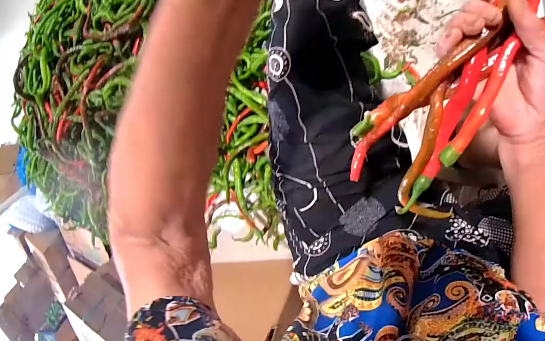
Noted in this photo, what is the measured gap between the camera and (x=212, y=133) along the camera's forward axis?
223 millimetres

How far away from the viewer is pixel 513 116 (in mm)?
187

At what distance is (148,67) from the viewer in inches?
6.82

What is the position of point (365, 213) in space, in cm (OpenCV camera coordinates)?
(10.9, 4.9, 36.0)

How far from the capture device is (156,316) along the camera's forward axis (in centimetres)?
18.4

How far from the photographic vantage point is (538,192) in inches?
7.55

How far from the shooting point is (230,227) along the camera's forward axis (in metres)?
0.860

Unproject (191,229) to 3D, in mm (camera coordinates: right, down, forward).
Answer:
(-64, 43, 240)

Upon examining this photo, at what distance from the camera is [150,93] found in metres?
0.180

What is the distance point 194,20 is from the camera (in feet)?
0.500

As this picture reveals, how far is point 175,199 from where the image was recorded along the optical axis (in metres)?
0.214

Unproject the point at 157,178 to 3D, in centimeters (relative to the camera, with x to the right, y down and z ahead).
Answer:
(-7.7, 0.2, 20.1)
